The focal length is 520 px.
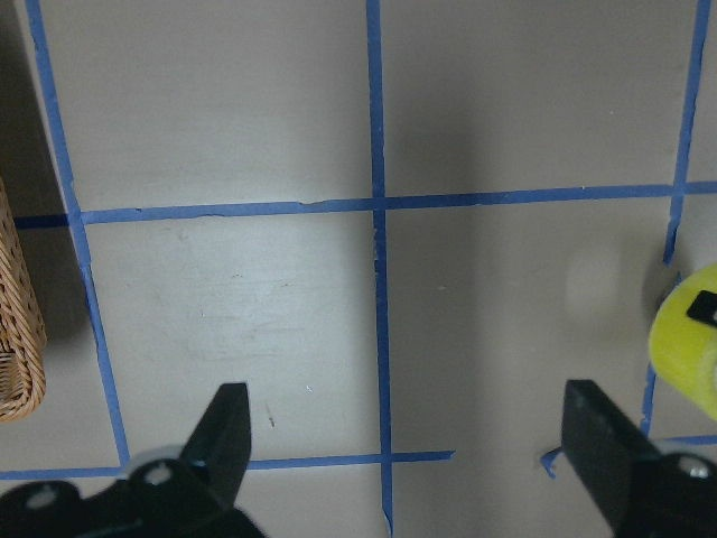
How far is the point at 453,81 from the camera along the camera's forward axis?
1.277ft

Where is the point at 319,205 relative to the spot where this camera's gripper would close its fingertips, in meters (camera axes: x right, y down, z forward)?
(-0.049, -0.087, 0.255)

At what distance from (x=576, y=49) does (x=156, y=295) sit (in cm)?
37.9

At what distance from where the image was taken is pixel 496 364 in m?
0.461

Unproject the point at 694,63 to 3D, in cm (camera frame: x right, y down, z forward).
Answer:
(24.4, -15.2, 39.0)

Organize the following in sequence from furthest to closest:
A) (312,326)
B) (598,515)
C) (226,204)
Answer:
(598,515), (312,326), (226,204)

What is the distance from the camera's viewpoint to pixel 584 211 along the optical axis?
42.2 centimetres

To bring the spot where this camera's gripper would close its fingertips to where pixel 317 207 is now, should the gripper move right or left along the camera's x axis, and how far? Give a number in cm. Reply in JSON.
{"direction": "left", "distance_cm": 5.1}

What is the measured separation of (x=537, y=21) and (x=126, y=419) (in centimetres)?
47.0

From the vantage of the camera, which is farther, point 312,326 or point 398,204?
point 312,326

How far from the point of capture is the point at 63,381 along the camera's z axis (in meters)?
0.454

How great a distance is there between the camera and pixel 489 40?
38.2cm

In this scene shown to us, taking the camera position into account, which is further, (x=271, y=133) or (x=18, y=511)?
(x=271, y=133)

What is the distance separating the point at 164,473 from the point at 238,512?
24 millimetres

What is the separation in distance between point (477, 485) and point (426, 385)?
0.122m

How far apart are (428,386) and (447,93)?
247mm

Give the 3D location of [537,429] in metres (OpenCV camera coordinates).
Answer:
(0.156, 0.150, 0.482)

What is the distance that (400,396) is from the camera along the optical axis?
18.40 inches

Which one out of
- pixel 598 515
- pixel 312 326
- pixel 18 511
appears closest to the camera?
pixel 18 511

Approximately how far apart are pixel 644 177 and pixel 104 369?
1.560 feet

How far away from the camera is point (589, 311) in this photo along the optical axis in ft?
1.471

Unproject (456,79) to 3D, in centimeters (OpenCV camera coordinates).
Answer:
(6.6, -14.0, 38.9)

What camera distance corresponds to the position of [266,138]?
1.305 ft

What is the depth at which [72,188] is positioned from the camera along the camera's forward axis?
40.5cm

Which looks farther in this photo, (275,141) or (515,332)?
(515,332)

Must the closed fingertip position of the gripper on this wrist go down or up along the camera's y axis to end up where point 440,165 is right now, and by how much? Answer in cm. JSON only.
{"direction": "up", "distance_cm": 11.8}

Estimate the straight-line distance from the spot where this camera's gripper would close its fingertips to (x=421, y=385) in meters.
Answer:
0.315
